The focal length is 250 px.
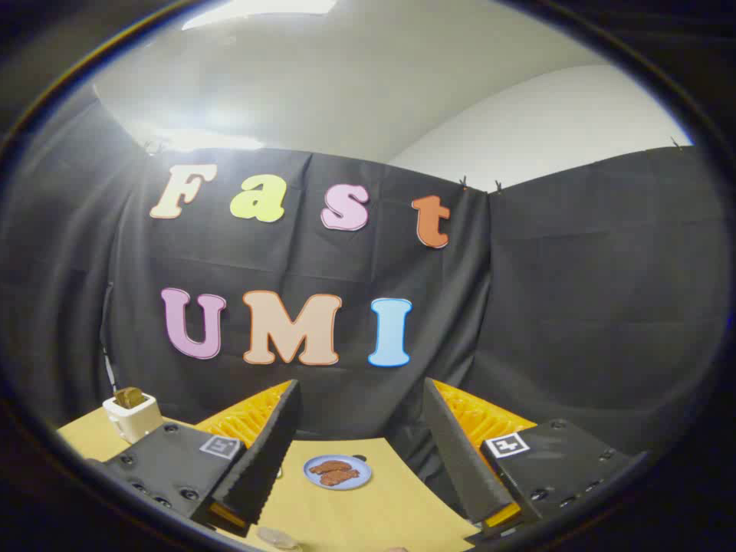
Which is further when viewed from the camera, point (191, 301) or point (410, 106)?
point (410, 106)

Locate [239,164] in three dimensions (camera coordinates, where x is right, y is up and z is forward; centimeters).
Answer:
(-57.9, 58.4, 92.7)

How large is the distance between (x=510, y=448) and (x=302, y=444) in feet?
2.928

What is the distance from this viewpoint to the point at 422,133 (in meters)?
2.066

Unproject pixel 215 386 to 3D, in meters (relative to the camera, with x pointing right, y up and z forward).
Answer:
(-0.599, -0.488, 0.761)

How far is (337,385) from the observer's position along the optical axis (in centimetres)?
83.6

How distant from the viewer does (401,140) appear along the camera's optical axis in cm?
223.6

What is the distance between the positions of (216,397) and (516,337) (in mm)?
1200

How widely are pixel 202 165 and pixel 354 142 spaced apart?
73.00 inches

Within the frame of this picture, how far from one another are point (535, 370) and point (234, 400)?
112.7 centimetres

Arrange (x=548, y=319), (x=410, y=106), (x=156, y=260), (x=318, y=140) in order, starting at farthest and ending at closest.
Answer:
1. (x=318, y=140)
2. (x=410, y=106)
3. (x=156, y=260)
4. (x=548, y=319)

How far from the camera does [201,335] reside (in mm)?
786

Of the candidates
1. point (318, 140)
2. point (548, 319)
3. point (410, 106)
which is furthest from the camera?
point (318, 140)

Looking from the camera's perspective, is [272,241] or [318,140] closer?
[272,241]

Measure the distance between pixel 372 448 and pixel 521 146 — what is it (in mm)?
1774

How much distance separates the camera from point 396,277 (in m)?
0.967

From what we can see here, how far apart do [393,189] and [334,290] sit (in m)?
0.567

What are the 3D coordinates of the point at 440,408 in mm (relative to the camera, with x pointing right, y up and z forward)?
(36, -76, 106)

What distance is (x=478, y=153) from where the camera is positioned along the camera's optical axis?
1.356 m

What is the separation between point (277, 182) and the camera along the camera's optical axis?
940mm

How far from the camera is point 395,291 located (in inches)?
37.58

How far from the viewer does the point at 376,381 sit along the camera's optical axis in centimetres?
86.1

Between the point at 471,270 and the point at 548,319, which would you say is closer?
the point at 548,319
